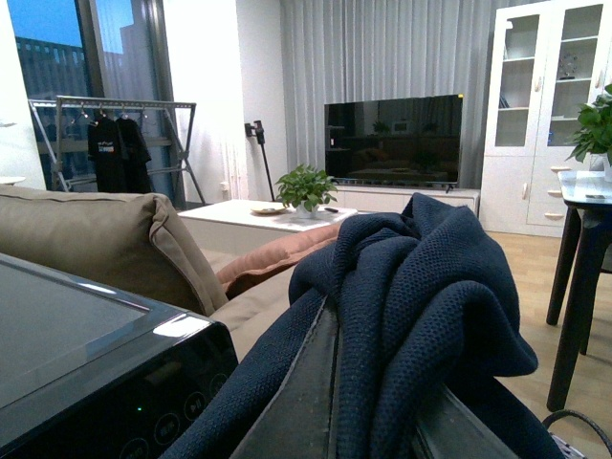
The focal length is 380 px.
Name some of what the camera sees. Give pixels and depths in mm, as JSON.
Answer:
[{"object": "clothes", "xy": [421, 277], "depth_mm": 74}]

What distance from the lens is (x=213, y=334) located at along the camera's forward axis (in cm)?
29.5

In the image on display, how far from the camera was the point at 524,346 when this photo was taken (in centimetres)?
8.8

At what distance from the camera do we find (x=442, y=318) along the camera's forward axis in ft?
0.222

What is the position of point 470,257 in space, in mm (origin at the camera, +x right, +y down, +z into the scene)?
(35, 5, 80)

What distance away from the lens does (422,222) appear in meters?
0.104

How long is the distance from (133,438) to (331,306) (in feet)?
0.742

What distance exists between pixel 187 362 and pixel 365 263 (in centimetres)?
23.3

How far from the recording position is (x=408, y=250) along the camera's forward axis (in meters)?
0.084

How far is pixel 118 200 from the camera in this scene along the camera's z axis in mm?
673

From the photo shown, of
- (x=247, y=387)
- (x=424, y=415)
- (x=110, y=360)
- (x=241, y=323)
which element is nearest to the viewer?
(x=424, y=415)

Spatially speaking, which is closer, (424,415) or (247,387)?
(424,415)

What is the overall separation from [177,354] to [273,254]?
84.0cm

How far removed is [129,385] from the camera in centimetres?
23.9

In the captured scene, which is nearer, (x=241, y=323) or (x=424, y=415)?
(x=424, y=415)

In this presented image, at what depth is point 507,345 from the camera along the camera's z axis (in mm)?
81

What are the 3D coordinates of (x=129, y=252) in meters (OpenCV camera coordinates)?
(-0.299, 0.030, 0.648)
